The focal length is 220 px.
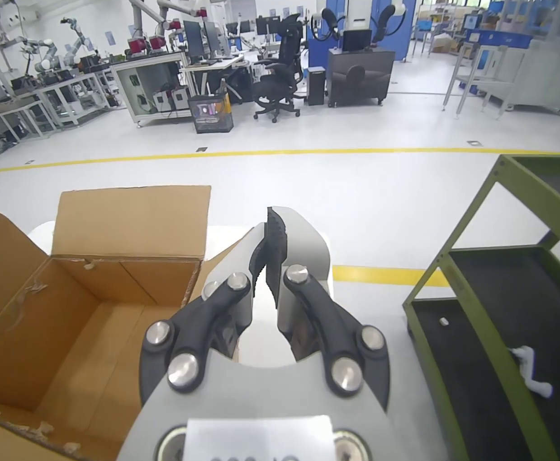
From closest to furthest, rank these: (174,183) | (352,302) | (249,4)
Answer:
(352,302) → (174,183) → (249,4)

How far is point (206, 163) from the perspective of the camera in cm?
218.8

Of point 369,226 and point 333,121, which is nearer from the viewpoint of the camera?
point 369,226

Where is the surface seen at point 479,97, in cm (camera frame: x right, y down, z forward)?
(321.7, -214.2, 325.3)

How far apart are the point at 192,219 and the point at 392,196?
166.2cm

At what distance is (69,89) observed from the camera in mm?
3378

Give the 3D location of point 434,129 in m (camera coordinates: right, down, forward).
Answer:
(1.792, -1.172, 2.454)

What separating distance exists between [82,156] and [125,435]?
3.505 metres

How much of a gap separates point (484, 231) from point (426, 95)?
10.340 ft

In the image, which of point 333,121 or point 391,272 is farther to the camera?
point 333,121

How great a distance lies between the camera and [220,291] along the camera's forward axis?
8.3 centimetres

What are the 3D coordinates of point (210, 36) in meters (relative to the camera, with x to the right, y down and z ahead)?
(-0.975, -2.719, 2.799)

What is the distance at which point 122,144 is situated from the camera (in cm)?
271.5

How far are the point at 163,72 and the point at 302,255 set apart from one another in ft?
13.274

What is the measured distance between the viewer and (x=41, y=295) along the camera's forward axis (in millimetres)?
338

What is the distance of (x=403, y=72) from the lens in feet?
14.467

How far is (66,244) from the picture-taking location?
344 mm

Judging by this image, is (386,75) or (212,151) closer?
(212,151)

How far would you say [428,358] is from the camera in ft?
2.561

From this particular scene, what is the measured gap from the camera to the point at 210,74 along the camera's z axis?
2.714 meters

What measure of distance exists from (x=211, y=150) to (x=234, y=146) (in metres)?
0.264

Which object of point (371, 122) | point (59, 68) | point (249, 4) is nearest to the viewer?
point (371, 122)

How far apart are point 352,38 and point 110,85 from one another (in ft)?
15.581
